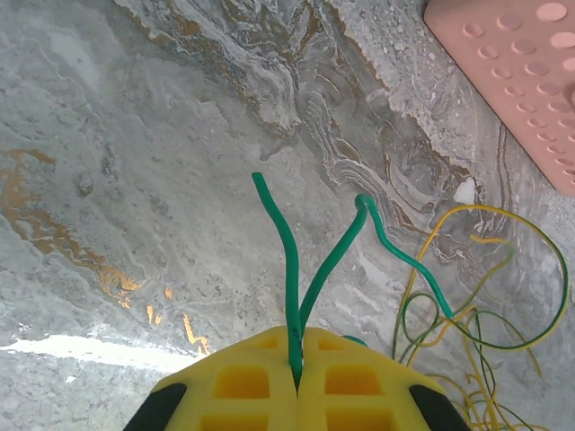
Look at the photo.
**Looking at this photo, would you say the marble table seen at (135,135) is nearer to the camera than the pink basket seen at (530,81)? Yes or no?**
yes

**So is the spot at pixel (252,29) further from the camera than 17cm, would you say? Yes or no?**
no

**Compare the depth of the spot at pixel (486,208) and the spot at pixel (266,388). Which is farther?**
spot at pixel (486,208)

